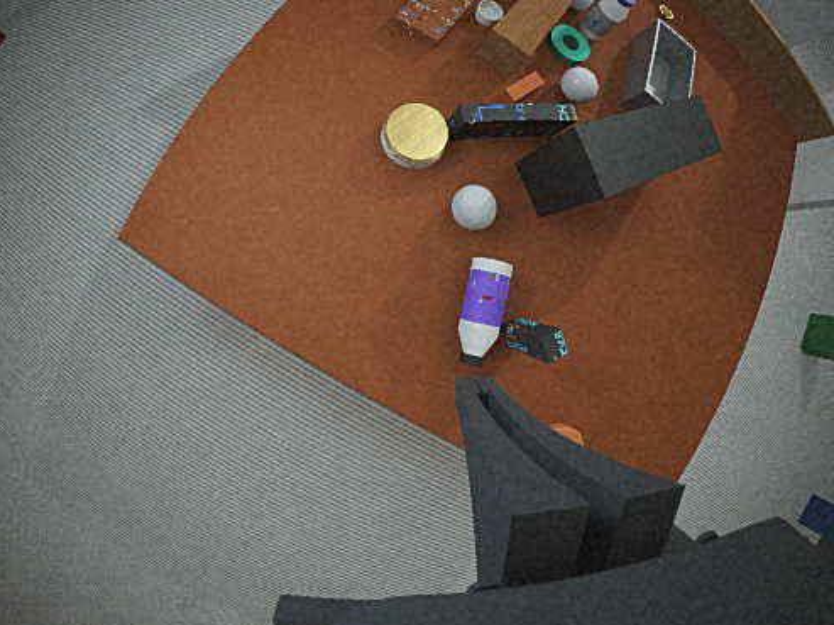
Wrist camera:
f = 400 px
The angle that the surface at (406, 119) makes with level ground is 0°.
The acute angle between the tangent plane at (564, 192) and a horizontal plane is 90°.
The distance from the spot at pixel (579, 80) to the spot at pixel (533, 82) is 2.7 inches.
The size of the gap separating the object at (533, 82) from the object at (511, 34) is 0.5 inches.
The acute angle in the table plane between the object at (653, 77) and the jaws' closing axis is 65°.
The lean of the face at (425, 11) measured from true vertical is 90°.
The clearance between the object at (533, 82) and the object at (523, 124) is 0.8 inches.
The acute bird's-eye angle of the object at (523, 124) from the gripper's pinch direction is 9°.
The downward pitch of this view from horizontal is 79°.
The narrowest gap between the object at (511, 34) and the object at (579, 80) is 2.3 inches.
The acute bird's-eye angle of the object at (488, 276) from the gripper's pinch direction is 77°.
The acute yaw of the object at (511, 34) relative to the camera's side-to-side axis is 55°.
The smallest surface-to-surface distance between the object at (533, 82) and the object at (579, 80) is 1.1 inches.
